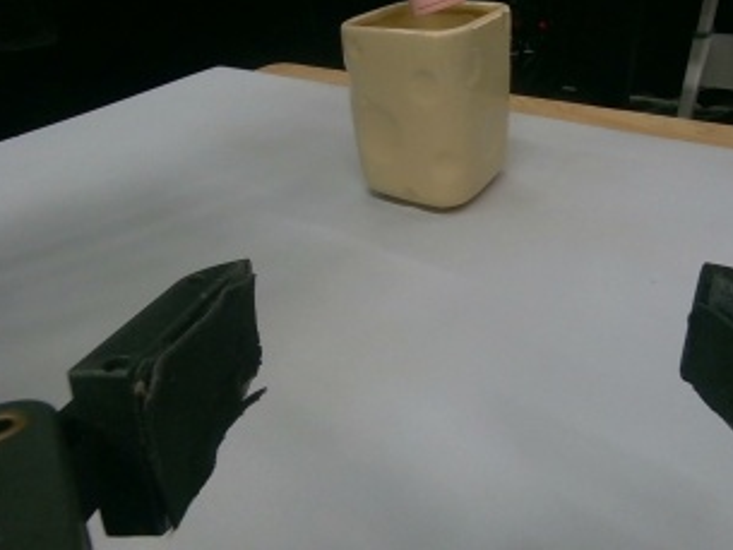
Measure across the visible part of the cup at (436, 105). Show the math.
Real size ≈ 9.6 cm
Edges: (352, 105), (505, 105)
Apparent size = 505 - 352 = 153 px
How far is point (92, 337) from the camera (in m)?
0.26
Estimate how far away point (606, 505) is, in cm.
17.6
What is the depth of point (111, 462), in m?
0.06
